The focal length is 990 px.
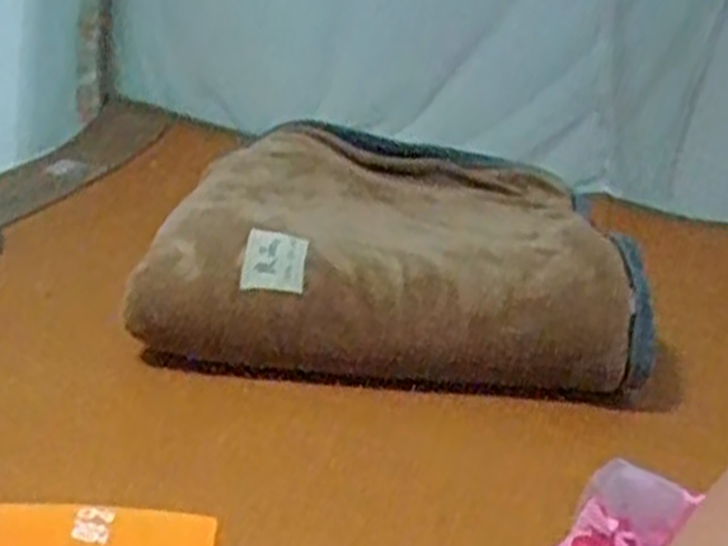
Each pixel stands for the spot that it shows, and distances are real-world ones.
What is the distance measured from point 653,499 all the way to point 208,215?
60.6cm

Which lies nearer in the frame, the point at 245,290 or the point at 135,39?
the point at 245,290

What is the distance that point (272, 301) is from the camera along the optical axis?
1.035 metres

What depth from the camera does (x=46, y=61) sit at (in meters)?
1.738

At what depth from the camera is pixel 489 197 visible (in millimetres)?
1259

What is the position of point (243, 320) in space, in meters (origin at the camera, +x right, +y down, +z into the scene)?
(-0.127, 0.050, 1.046)

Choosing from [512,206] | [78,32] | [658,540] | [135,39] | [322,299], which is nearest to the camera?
[658,540]

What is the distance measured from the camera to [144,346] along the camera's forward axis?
1068mm

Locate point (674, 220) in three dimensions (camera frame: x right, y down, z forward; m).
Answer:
(0.637, -0.108, 2.007)

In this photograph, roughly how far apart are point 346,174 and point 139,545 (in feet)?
2.376

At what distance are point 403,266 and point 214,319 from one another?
213 mm

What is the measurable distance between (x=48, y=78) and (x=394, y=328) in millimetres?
989

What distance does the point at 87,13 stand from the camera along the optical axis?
5.608 ft

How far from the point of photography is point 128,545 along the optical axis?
678mm

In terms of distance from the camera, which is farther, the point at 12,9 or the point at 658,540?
the point at 12,9

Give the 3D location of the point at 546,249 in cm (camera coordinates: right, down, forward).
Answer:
(20.7, -2.7, 110.8)

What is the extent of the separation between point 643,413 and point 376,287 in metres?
0.333

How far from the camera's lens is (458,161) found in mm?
1318

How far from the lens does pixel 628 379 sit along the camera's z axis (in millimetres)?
1089

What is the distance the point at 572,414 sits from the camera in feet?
3.590

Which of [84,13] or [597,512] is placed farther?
[84,13]

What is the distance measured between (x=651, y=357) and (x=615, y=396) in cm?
6.0

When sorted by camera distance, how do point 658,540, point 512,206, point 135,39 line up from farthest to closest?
1. point 135,39
2. point 512,206
3. point 658,540
